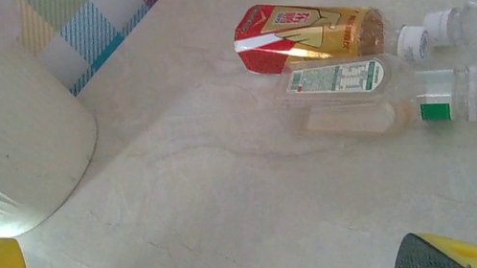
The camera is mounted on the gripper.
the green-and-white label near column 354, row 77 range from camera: 29.9 centimetres
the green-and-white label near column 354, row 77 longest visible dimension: 7.6 centimetres
